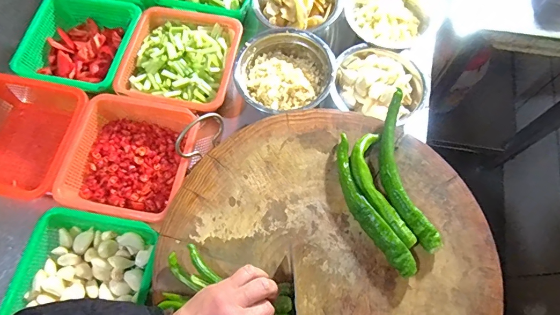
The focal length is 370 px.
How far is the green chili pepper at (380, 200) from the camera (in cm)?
45.9
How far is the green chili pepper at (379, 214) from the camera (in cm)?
45.5
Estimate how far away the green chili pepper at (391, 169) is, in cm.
46.5
